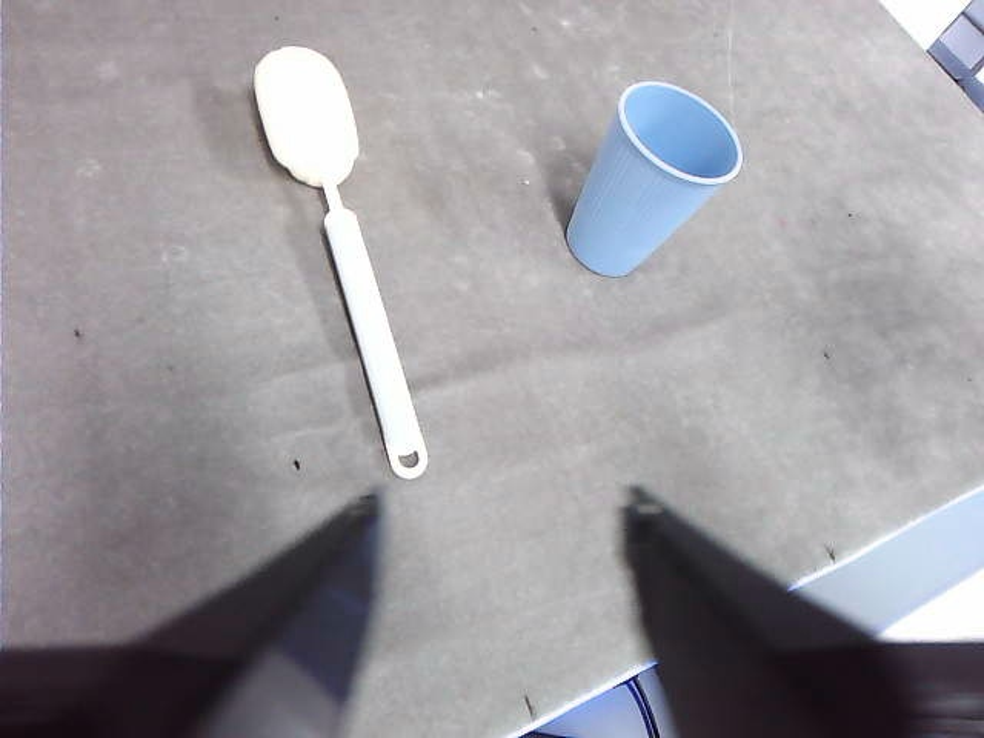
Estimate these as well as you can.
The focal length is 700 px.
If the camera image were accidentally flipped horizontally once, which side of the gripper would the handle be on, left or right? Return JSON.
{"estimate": "right"}
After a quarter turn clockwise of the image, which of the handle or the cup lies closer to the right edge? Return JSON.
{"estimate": "the cup"}
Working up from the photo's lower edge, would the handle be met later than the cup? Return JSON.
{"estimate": "no"}
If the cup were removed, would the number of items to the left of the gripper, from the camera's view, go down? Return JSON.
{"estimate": "no"}
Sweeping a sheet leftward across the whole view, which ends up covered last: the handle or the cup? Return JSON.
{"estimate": "the handle"}
